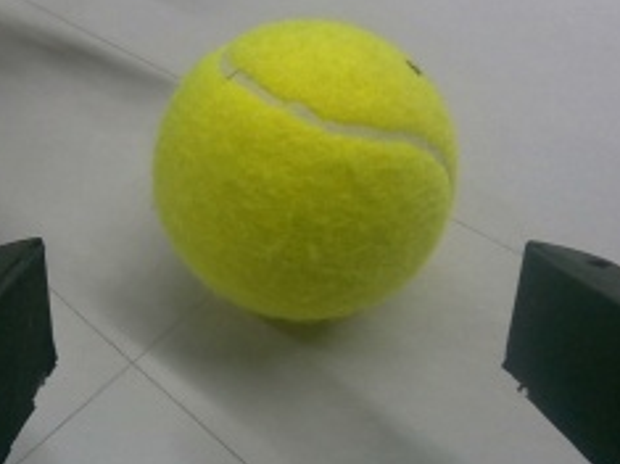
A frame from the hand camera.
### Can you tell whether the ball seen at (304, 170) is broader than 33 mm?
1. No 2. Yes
2. Yes

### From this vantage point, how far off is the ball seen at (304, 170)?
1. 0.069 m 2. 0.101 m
2. 0.101 m

